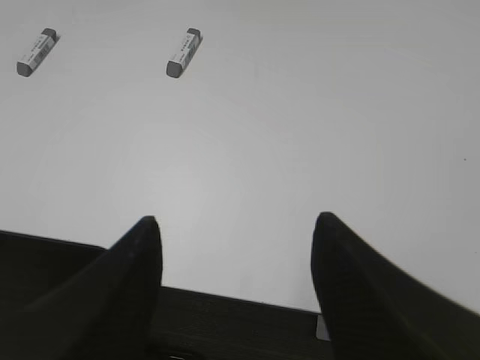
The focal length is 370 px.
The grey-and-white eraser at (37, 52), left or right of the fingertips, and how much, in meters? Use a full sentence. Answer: To be in line with the grey-and-white eraser at (37, 52), the fingertips should slide 0.218 m to the left.
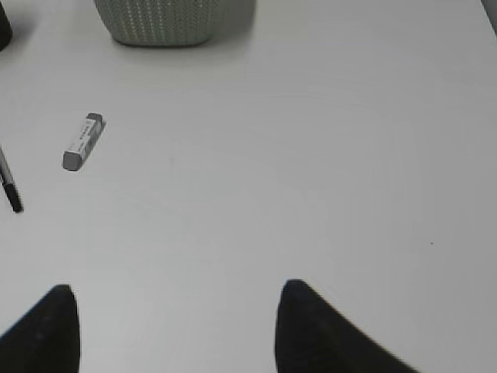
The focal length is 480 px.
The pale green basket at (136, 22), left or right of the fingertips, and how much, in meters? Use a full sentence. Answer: To be in line with the pale green basket at (136, 22), the fingertips should slide 0.034 m to the left.
